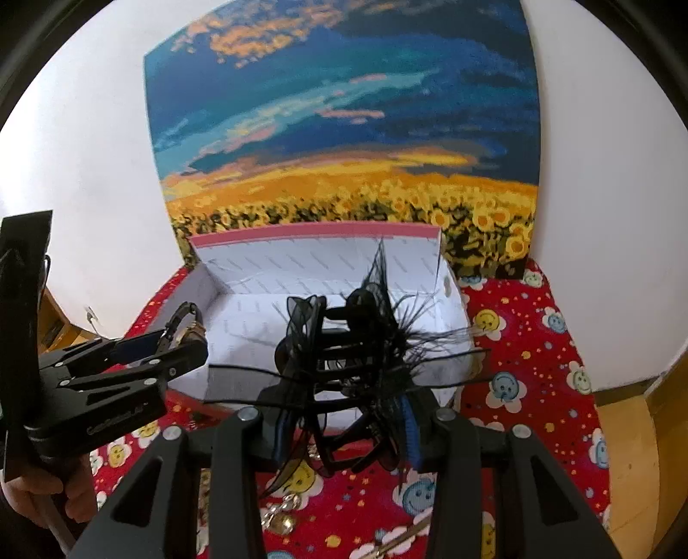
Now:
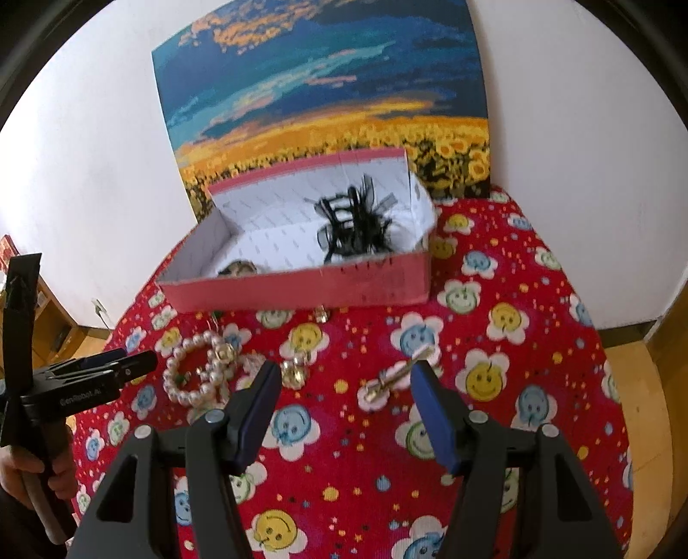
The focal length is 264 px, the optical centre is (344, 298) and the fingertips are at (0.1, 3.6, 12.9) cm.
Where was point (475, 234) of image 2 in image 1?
[505, 342]
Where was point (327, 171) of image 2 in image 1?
[335, 242]
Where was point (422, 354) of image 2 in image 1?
[426, 518]
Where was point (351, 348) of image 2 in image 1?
[347, 500]
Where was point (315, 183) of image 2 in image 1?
[319, 254]
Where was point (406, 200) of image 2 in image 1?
[430, 287]
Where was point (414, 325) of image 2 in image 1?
[421, 480]
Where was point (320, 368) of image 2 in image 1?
[311, 517]
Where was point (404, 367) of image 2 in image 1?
[404, 533]
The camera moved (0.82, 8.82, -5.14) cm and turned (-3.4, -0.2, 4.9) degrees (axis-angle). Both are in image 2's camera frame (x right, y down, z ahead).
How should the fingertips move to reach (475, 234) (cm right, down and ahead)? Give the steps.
In image 1: (505, 342)
Lens distortion: too large to triangulate
Estimated depth ~ 26.8 cm
Right of the camera ~ 14.9 cm
Down from the camera ~ -7.2 cm
Offset = (right, down, depth) - fingertips = (14.9, -7.2, 26.8) - (0.1, 3.6, 12.9) = (14.8, -10.8, 13.9) cm
Would the fingertips close on that exact spot? no
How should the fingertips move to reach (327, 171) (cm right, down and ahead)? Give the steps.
In image 1: (335, 242)
Lens distortion: too large to triangulate
Estimated depth ~ 29.6 cm
Right of the camera ~ -2.0 cm
Down from the camera ~ -15.5 cm
Offset = (right, down, depth) - fingertips = (-2.0, -15.5, 29.6) - (0.1, 3.6, 12.9) = (-2.1, -19.1, 16.7) cm
Would the fingertips close on that exact spot? no
